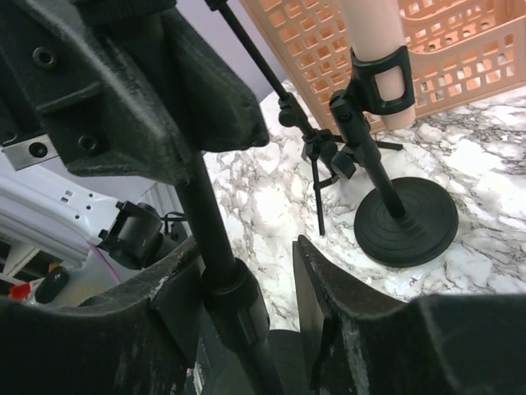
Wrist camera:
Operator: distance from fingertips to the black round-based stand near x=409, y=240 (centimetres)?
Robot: 24.9
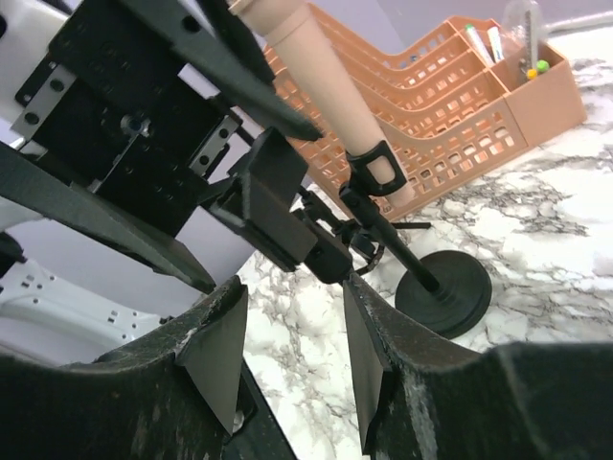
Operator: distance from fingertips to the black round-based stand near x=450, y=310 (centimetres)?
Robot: 29.9
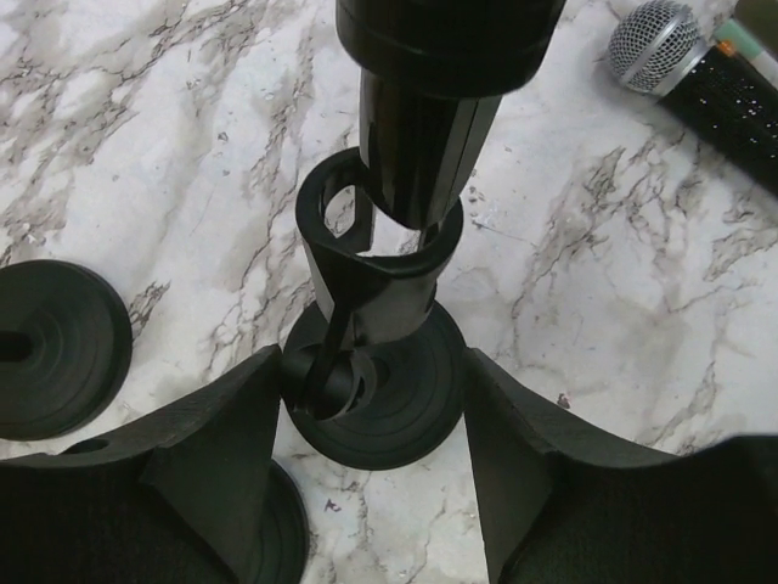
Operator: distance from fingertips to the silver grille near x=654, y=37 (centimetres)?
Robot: 26.5
